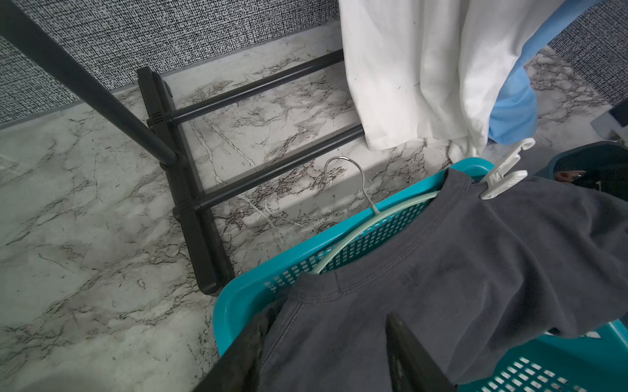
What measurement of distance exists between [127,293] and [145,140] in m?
0.19

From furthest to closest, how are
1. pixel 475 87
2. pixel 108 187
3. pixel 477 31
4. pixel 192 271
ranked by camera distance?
pixel 108 187 → pixel 192 271 → pixel 475 87 → pixel 477 31

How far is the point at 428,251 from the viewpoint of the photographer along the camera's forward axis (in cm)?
22.5

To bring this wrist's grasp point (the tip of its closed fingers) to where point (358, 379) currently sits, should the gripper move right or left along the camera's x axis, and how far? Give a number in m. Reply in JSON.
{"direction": "right", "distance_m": 0.031}

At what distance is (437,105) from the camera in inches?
13.23

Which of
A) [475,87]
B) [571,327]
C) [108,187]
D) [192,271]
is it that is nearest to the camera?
[571,327]

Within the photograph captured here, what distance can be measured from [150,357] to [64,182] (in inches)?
11.09

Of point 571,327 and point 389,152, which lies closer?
point 571,327

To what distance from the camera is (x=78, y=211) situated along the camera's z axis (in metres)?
0.32

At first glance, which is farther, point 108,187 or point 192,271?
point 108,187

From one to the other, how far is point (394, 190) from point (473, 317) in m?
0.19

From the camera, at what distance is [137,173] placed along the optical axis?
0.35 m

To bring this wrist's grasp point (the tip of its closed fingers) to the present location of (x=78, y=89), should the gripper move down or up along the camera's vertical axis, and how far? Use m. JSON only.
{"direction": "up", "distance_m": 0.139}

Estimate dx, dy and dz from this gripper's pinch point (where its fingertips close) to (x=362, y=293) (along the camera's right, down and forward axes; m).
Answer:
(0.037, 0.029, 0.104)

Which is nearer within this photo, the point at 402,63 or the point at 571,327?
the point at 571,327

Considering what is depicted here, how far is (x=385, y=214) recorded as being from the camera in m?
0.23

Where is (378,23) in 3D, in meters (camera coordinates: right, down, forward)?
(0.078, -0.224, 0.296)

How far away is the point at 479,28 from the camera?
237 millimetres

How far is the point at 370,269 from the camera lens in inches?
8.32

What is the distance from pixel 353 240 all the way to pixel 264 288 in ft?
0.34

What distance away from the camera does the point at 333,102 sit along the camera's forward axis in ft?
1.34

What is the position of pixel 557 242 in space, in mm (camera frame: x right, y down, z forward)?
(232, 39, 215)

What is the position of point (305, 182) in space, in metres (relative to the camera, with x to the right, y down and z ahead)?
(-0.025, -0.026, 0.355)

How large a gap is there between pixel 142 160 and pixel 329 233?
0.34m

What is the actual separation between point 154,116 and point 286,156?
21.1 centimetres

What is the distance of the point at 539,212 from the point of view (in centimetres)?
22.6

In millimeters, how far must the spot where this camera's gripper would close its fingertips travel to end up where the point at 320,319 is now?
102
